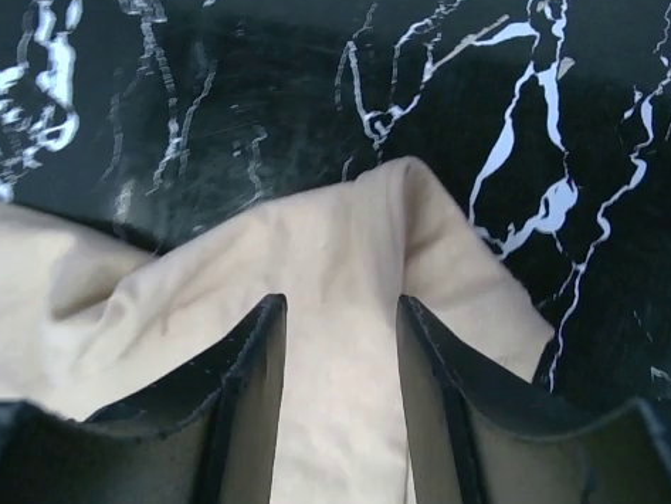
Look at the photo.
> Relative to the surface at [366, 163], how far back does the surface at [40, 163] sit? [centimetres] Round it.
4
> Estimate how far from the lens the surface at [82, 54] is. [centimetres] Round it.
24
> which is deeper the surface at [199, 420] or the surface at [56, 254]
surface at [56, 254]
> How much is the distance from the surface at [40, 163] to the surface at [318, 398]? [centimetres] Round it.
17
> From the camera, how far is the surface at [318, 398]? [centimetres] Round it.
23
